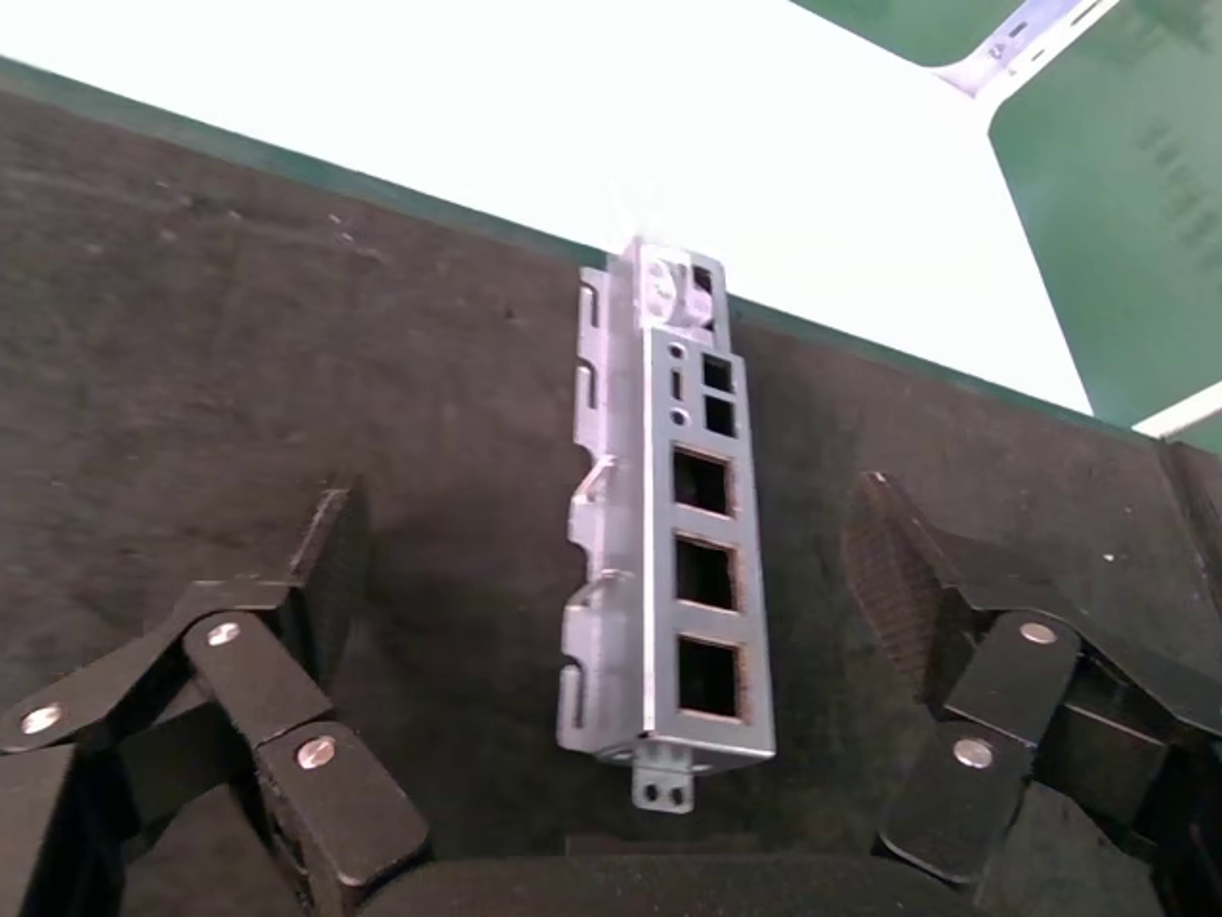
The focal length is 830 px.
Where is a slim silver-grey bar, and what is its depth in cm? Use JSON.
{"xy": [669, 526], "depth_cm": 16.6}
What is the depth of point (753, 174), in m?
0.47
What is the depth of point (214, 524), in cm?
15.3
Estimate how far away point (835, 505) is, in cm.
22.2
